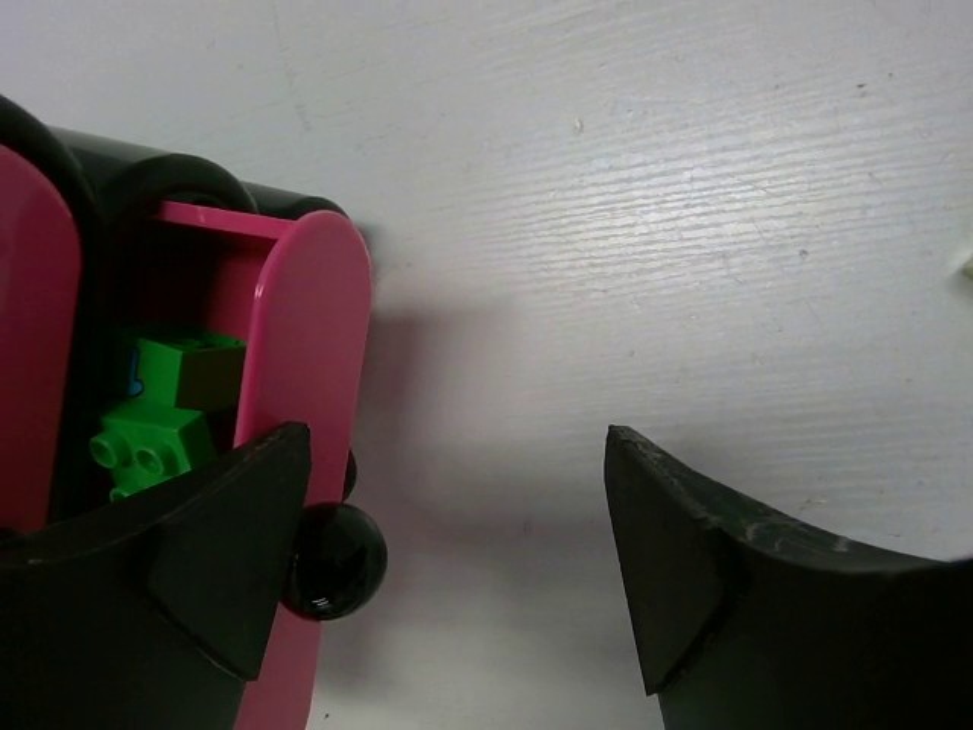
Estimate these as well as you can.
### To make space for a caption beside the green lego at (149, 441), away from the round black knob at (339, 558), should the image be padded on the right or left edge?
Left

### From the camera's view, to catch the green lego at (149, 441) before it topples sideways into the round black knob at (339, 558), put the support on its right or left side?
Right

